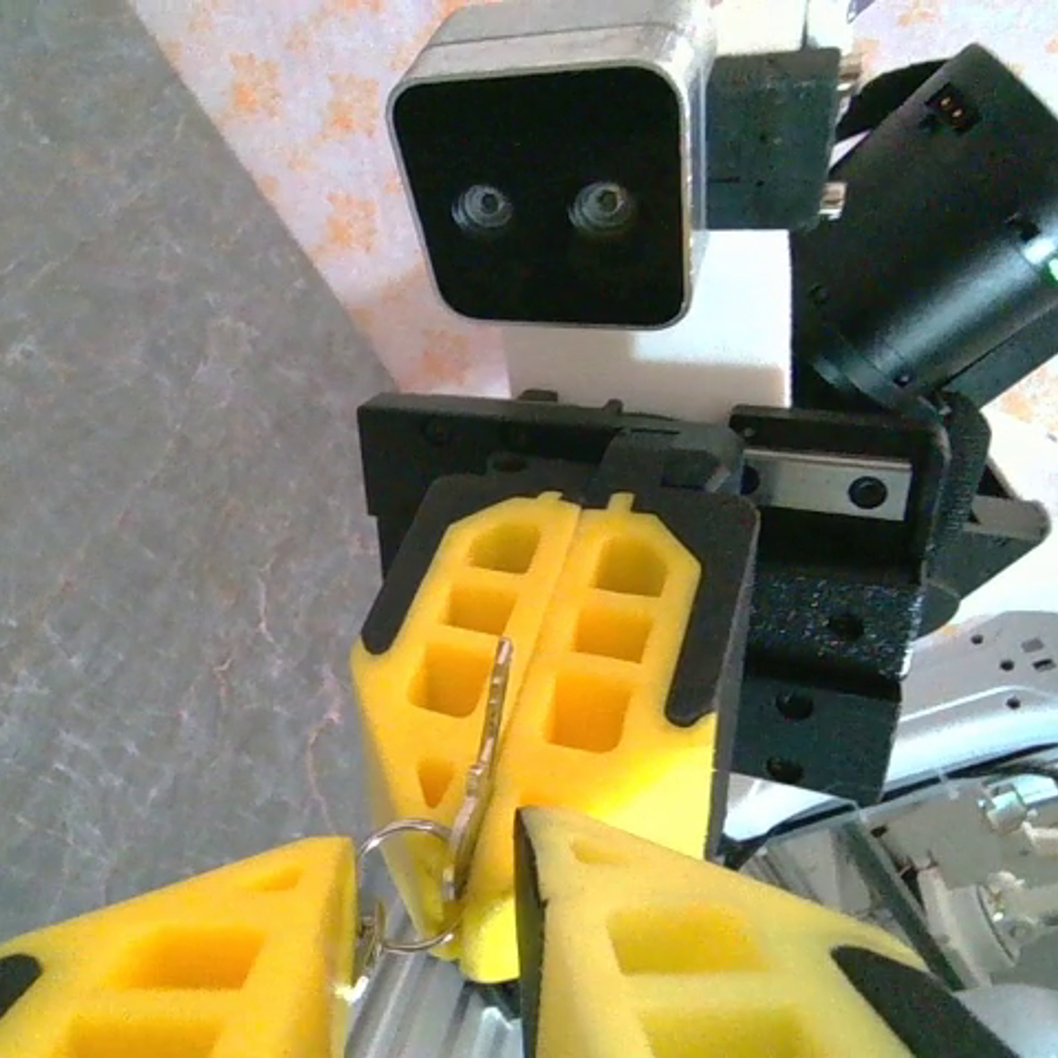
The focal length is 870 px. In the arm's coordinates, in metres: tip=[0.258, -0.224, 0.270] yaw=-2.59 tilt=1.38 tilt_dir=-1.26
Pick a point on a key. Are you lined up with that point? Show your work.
Key: pixel (488, 728)
Where the gripper would land if lowered straight down: left of the image
Offset right in the image ≈ 0.007 m
Offset up in the image ≈ 0.018 m
Image right, in the arm's axes = (cos(yaw), sin(yaw)) = (cos(-2.59), sin(-2.59)) = (-0.852, -0.524)
Image up, in the arm's axes = (-sin(yaw), cos(yaw)) = (0.524, -0.852)
Move = offset right × image right + offset up × image up = 0.007 × (-0.852, -0.524) + 0.018 × (0.524, -0.852) = (0.003, -0.019) m
New position = tip + move = (0.258, -0.224) + (0.003, -0.019) = (0.261, -0.243) m
Distance to move = √(0.003² + (-0.019)²) = 0.019 m
Lined up (within 0.02 m)? 0.019 < 0.02, so yes
